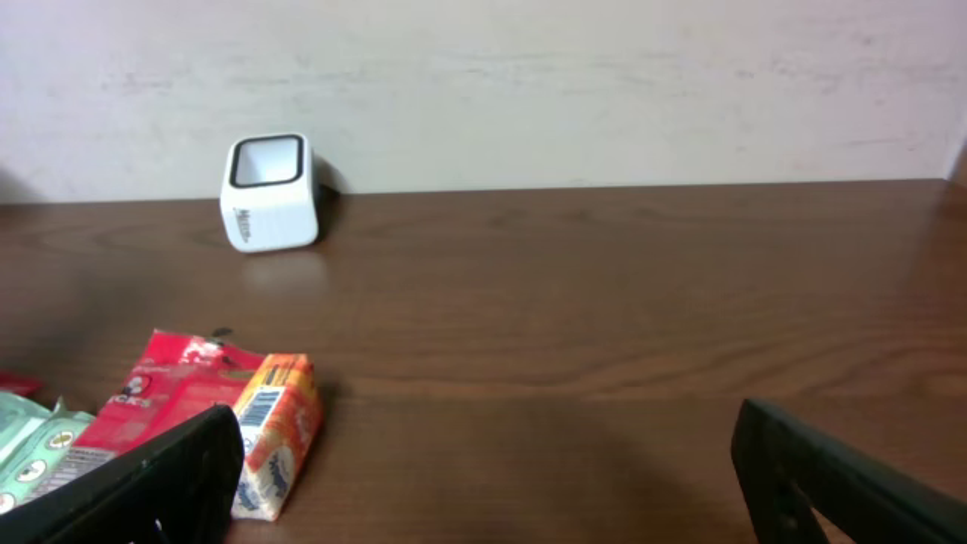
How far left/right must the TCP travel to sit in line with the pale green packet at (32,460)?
Left 24.0 cm
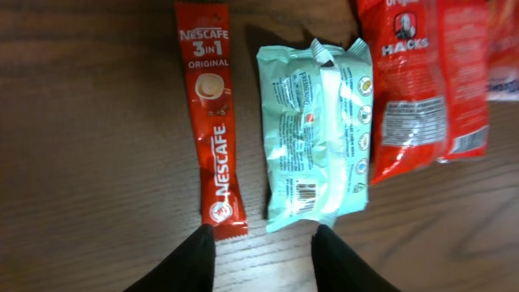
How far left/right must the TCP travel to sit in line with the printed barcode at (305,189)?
Right 3.0 cm
